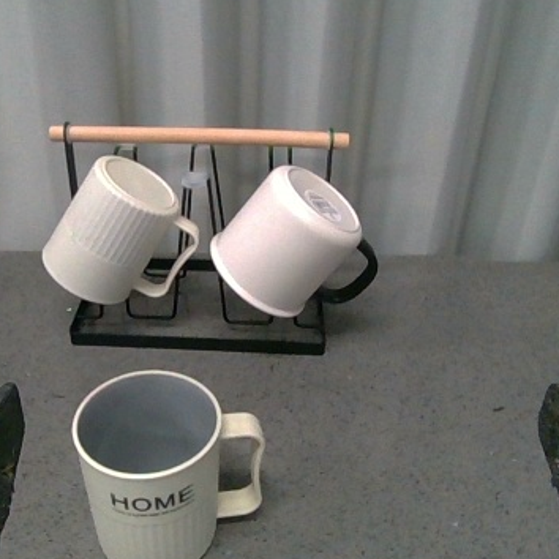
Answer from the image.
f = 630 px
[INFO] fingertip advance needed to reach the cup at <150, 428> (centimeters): 22.3
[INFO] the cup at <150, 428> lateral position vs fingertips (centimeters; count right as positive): -5.2
